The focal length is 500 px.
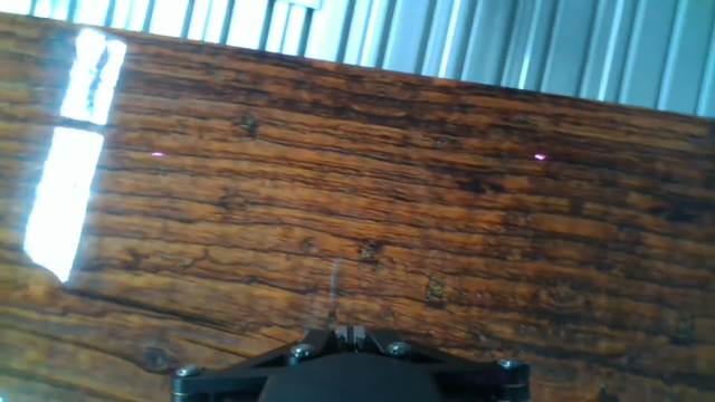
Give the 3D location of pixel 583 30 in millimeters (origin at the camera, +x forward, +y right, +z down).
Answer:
(505, 222, -165)

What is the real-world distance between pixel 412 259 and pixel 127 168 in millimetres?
300

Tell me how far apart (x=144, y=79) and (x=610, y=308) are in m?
0.517

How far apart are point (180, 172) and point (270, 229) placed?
10.8 cm

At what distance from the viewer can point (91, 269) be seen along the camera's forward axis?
50.8 centimetres

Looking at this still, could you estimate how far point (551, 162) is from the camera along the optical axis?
1.646 feet

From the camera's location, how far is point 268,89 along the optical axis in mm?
509

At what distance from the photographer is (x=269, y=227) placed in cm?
50.6

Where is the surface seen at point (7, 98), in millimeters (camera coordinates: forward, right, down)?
(513, -359, -99)

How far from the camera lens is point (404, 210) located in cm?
50.4

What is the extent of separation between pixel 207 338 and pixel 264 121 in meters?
0.225

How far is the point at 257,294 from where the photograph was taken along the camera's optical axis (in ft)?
1.658

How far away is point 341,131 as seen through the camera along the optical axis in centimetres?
50.7

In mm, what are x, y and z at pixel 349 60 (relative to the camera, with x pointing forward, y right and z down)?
(509, -12, -137)

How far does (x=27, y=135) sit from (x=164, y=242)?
0.580 feet

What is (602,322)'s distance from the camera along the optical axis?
19.67 inches

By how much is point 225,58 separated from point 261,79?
43 mm

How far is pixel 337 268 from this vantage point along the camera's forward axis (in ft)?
1.655
